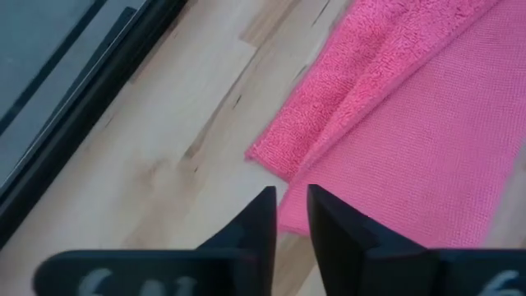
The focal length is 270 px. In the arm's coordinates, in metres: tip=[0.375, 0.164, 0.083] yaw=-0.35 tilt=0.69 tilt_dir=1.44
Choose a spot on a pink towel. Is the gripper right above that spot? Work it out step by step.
Pink towel: at (397, 128)
Spot straight below the gripper: (300, 213)
Gap right in the image ~ 0.071 m
Gap up in the image ~ 0.058 m
Image right, in the arm's axes = (cos(yaw), sin(yaw)) = (cos(-0.35), sin(-0.35)) = (0.939, -0.343)
Image up, in the arm's axes = (-sin(yaw), cos(yaw)) = (0.343, 0.939)
Move = gap right * image right + gap up * image up = 0.071 * (0.939, -0.343) + 0.058 * (0.343, 0.939) = (0.087, 0.030) m
Target = tip + move = (0.375, 0.164) + (0.087, 0.030) = (0.462, 0.194) m
Length of the move = sqrt(0.087**2 + 0.030**2) = 0.092 m
Lined up (within 0.02 m)? 0.092 >= 0.02, so no
